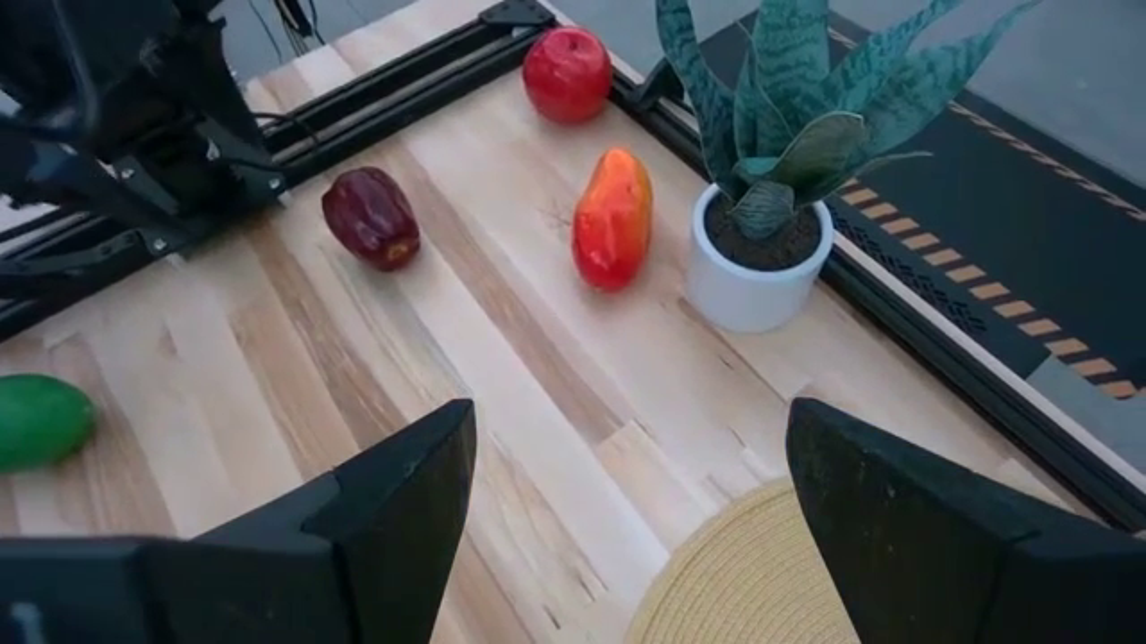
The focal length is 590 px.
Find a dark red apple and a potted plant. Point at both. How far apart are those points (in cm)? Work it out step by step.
Dark red apple: pixel (367, 213), depth ≈ 45.6 cm
Potted plant: pixel (829, 144), depth ≈ 25.5 cm
Offset in the image plane ≈ 27.6 cm
Depth offset = 45.6 - 25.5 = 20.1 cm
Straight-line distance = sqrt(offset in the image plane^2 + depth offset^2) = sqrt(27.6^2 + 20.1^2) = 34.1 cm
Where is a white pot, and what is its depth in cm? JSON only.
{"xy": [749, 301], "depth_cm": 40.3}
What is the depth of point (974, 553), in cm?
6.2
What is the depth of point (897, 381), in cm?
41.6
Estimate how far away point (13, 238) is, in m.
0.533
